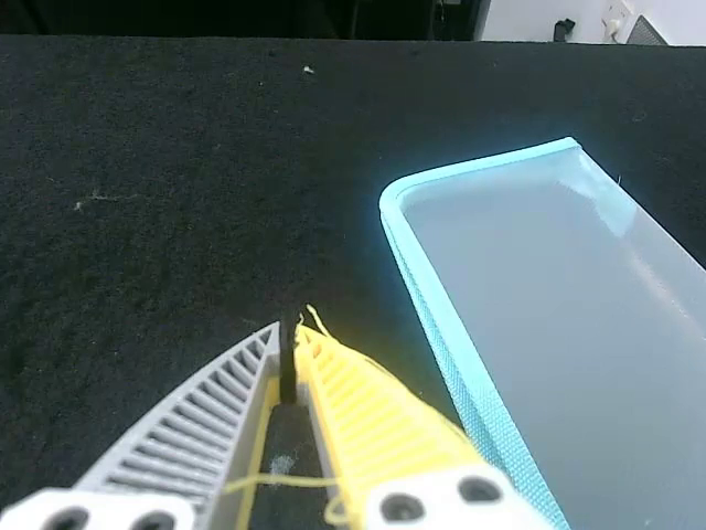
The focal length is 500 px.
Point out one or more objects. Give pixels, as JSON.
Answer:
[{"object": "pouch", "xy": [552, 320]}]

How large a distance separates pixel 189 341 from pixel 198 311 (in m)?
0.021

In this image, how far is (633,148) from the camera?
1.383 feet

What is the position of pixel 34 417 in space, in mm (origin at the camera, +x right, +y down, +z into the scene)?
(-159, 76, 250)

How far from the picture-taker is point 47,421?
24.9 cm

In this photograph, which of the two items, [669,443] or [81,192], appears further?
[81,192]

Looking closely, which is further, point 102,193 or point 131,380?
point 102,193

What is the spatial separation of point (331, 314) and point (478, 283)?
9.7cm

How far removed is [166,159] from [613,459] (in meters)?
0.363

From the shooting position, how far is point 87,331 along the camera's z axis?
28.5 centimetres

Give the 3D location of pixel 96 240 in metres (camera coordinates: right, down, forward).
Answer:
(-0.171, -0.017, 0.335)

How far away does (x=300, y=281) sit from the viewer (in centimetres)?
31.0

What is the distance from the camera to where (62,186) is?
0.372m

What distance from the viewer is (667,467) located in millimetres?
246

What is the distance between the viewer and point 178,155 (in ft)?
1.313

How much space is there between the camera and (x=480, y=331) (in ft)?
0.941

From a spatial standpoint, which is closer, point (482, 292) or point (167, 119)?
point (482, 292)

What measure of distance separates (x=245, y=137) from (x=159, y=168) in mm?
75
